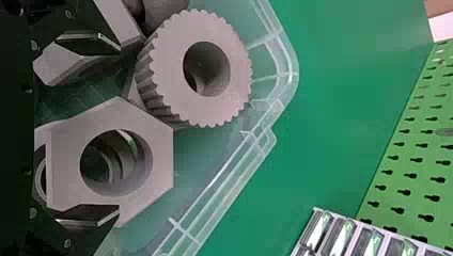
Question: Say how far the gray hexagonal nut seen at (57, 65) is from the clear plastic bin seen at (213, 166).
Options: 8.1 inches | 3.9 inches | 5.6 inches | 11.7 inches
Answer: 5.6 inches

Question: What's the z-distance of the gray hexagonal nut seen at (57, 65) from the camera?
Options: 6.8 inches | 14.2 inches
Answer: 6.8 inches

